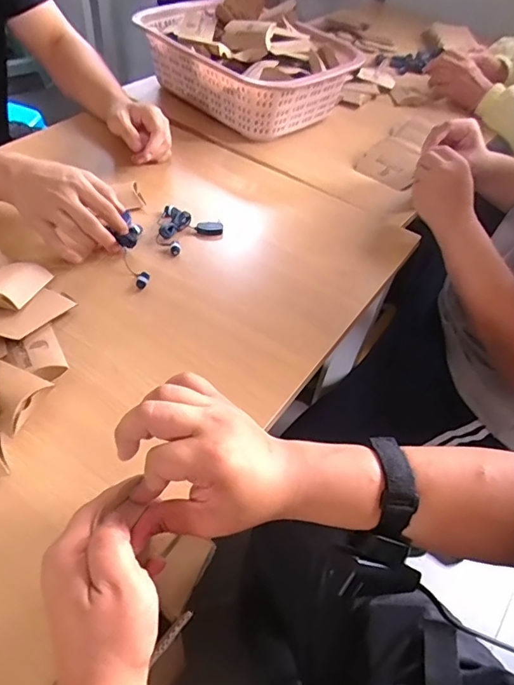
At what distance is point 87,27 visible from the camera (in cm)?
234.2

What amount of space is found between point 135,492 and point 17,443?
0.516 ft

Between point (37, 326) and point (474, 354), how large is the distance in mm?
568

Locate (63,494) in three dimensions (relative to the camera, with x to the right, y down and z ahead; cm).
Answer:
(-15.8, 12.5, 39.4)

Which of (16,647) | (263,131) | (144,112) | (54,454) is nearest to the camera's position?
(16,647)

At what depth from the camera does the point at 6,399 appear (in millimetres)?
420

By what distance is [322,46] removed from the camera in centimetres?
84.6

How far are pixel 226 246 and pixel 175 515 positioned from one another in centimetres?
39.5

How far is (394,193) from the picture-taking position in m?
0.731

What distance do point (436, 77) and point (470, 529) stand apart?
3.115ft

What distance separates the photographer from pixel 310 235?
0.654 metres

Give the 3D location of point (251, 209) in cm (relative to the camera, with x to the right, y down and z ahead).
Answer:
(-0.8, -19.0, 70.0)

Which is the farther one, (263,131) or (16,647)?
(263,131)

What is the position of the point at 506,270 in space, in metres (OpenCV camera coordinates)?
(0.308, -0.089, 0.603)

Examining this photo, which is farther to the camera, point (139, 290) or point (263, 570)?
point (263, 570)

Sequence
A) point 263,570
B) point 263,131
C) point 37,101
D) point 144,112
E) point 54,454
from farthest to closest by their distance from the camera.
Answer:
point 37,101
point 263,131
point 144,112
point 263,570
point 54,454

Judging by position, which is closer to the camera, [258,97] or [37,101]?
[258,97]

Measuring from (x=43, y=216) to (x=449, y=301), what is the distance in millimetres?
578

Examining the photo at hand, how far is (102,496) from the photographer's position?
1.020 ft

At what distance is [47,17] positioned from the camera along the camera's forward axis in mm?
858

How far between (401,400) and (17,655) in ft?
2.606

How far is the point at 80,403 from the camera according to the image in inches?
17.81

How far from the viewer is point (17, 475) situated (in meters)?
0.401
